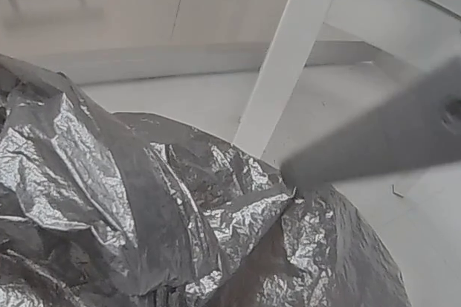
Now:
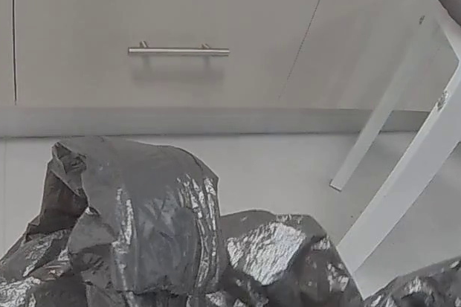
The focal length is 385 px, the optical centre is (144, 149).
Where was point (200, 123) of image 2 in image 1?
[94, 71]
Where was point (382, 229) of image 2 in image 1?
[259, 142]
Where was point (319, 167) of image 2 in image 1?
[226, 106]
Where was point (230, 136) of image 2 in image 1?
[130, 82]
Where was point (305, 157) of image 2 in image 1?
[211, 96]
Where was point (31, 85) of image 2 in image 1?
out of view
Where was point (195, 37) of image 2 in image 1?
out of view
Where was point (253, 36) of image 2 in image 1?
out of view
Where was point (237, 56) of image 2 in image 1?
out of view
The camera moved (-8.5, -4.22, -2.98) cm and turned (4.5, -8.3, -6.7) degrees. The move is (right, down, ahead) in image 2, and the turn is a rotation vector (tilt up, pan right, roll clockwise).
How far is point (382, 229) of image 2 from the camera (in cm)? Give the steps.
Match in image 1: (259, 142)
Lens distortion: too large to triangulate
Depth ≈ 31.3 cm
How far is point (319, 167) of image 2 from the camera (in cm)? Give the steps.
Match in image 1: (226, 106)
Lens distortion: too large to triangulate
Depth ≈ 76.0 cm
